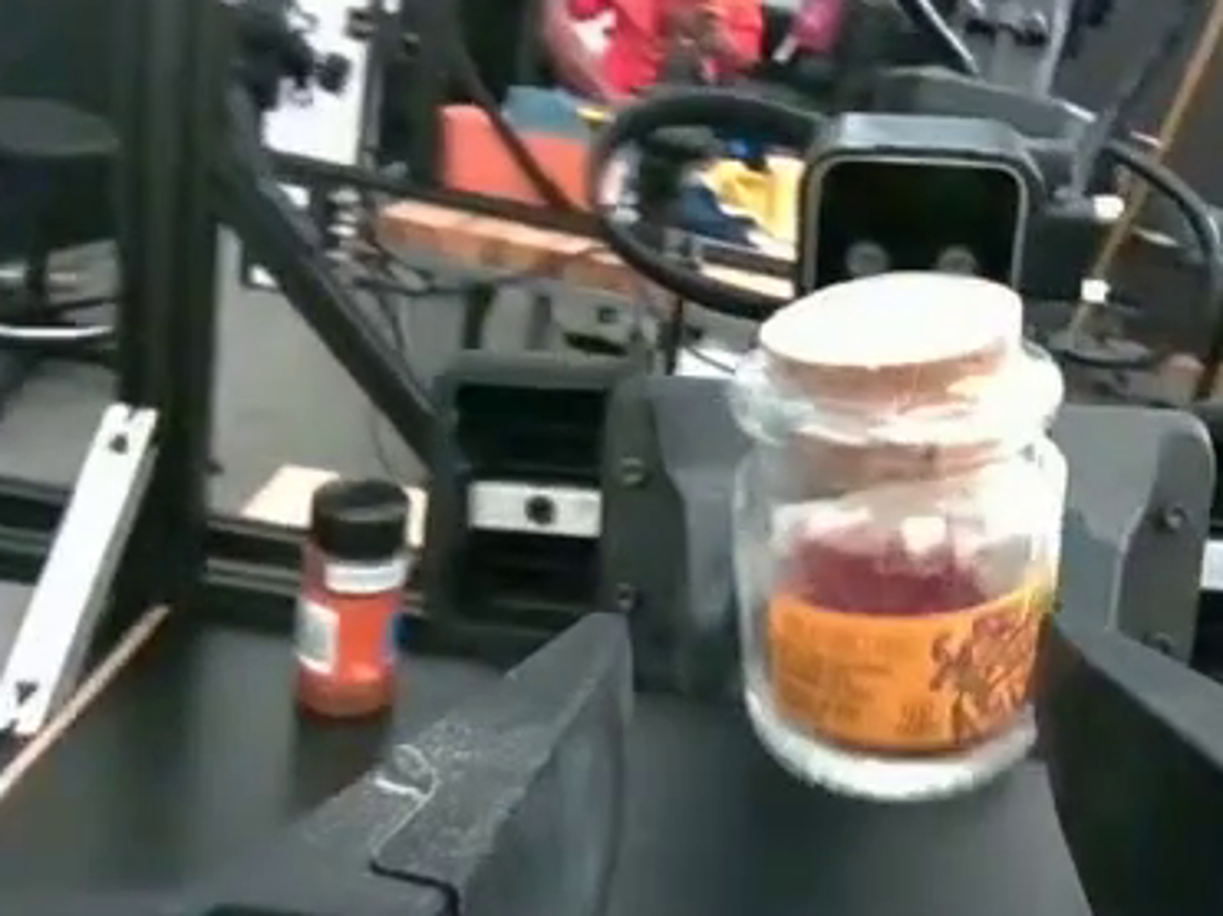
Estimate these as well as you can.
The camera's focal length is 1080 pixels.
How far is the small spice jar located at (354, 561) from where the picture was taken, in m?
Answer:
It's about 0.466m away.
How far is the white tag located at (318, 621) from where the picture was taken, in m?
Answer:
It's about 0.479m away.
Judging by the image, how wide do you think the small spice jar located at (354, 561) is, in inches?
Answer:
That'd be about 1.7in.
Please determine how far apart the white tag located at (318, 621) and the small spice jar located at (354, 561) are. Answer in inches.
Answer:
Close to 1.4in.
